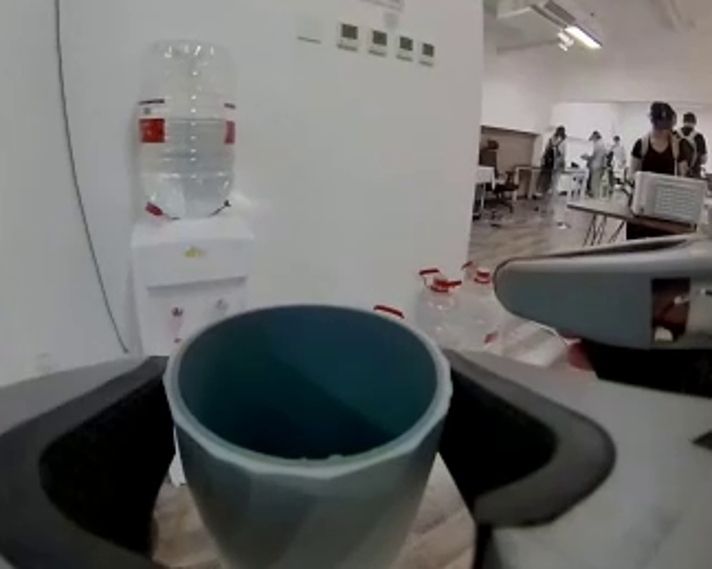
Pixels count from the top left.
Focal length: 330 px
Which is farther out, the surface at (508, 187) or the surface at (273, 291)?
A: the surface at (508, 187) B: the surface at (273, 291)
A
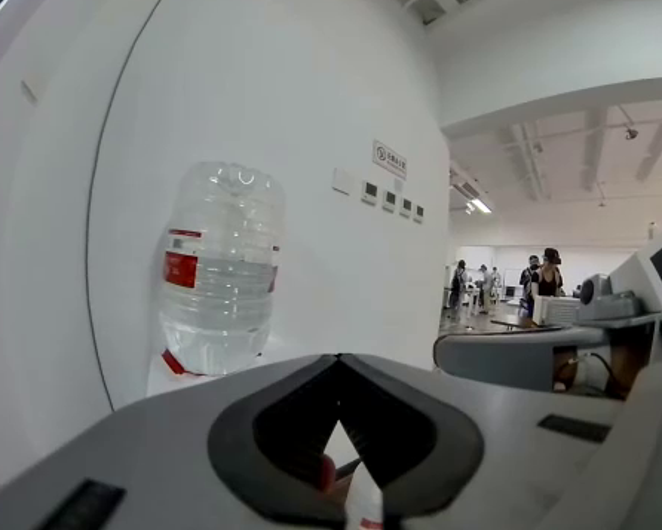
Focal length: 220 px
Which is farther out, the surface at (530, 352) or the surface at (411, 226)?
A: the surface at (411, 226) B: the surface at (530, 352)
A
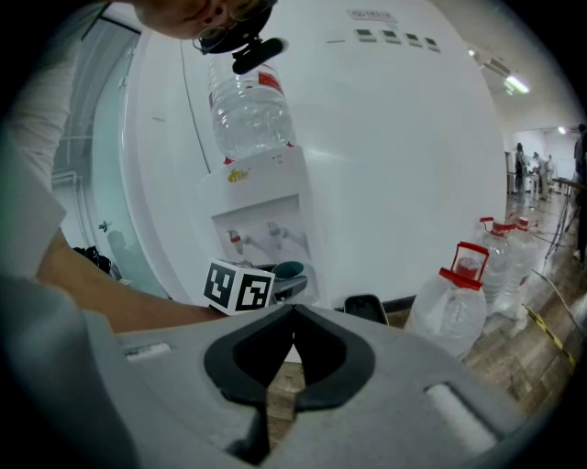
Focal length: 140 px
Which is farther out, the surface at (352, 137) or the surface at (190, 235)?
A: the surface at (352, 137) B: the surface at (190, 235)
B
